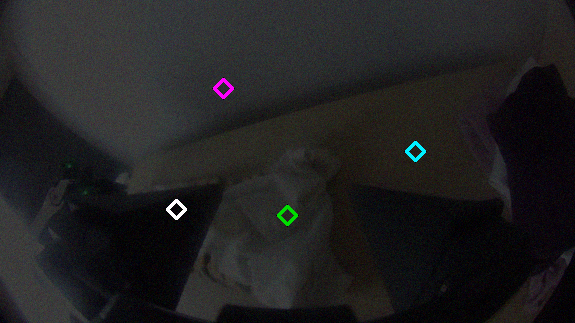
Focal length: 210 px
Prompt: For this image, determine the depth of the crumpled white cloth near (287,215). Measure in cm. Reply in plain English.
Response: The camera is 21 cm from the crumpled white cloth near (287,215).

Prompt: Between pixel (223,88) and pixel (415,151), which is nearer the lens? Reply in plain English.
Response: The nearer one is pixel (415,151).

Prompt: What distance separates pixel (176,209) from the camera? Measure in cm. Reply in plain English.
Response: About 6 cm from the camera.

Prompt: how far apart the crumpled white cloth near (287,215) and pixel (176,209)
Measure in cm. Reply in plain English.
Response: They're about 16 cm apart.

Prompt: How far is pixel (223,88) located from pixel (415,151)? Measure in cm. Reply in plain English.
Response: ~44 cm

